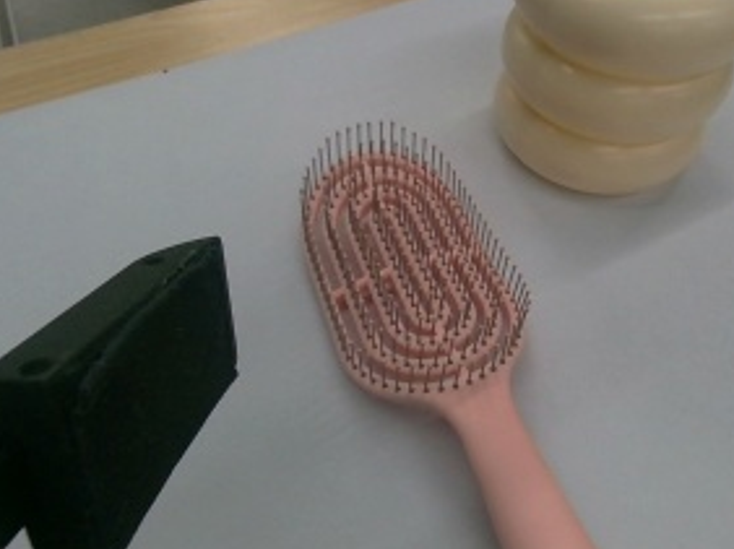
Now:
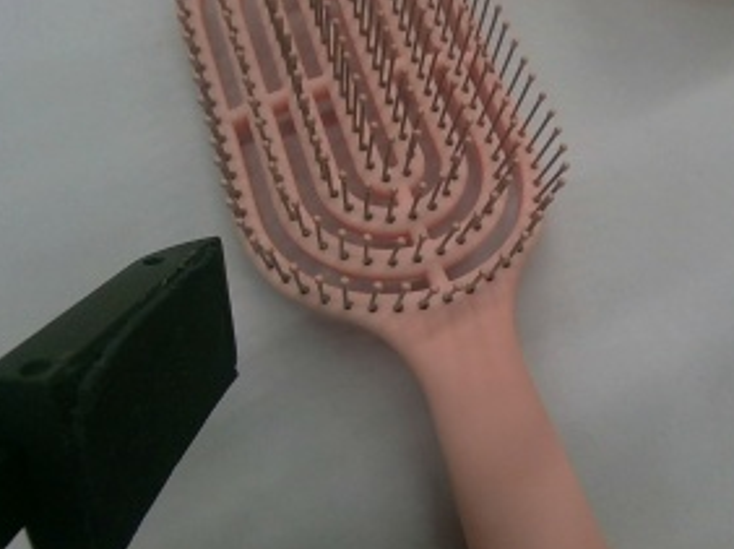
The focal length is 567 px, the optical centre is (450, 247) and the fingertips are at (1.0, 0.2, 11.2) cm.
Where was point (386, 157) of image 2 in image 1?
[427, 309]
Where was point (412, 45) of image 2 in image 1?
[437, 247]
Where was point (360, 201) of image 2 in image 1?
[414, 334]
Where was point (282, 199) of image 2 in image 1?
[368, 338]
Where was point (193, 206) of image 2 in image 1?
[314, 350]
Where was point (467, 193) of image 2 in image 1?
[476, 325]
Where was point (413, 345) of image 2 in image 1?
[451, 409]
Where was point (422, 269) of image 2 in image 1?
[454, 368]
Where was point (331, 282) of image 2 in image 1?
[400, 380]
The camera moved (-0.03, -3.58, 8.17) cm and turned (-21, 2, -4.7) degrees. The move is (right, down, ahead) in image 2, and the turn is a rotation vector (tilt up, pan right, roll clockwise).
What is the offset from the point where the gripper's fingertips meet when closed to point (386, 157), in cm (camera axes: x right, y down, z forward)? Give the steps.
Same point in image 1: (427, 309)
Lens distortion: small
With the camera's turn undone = (427, 309) rotated by (21, -2, 4.7) degrees = (410, 95)
Shift in y = 95 − 157 = -62 px
Pixels from centre = 95 − 247 = -152 px
Depth = (focal length × move down − pixels from centre × move ahead) ÷ shift = (567 × (-3.58) − (-152) × 8.17) ÷ (-62) = (-2029.86 − (-1241.84)) ÷ (-62) = -788.02 ÷ (-62) = 12.7 cm
Right of the camera = (x − centre x) × depth ÷ focal length = (386 − 450) × 12.7 ÷ 567 = -1.4 cm
Down from the camera = (y − centre y) × depth ÷ focal length = (157 − 247) × 12.7 ÷ 567 = -2.0 cm
Offset = (right, down, depth) − fingertips = (-1.4, -2.0, 12.7) − (1.0, 0.2, 11.2) = (-2.4, -2.2, 1.5) cm
Between the fingers? no
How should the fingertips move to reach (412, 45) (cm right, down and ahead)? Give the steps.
Same point in image 1: (437, 247)
Lens distortion: small, but the point shifts too little to triangulate reliably
Depth ≈ 14.1 cm
Right of the camera = (x − centre x) × depth ÷ focal length = (412 − 450) × 14.1 ÷ 567 = -0.9 cm
Down from the camera = (y − centre y) × depth ÷ focal length = (45 − 247) × 14.1 ÷ 567 = -5.0 cm
Offset = (right, down, depth) − fingertips = (-0.9, -5.0, 14.1) − (1.0, 0.2, 11.2) = (-1.9, -5.2, 2.9) cm
Between the fingers? no
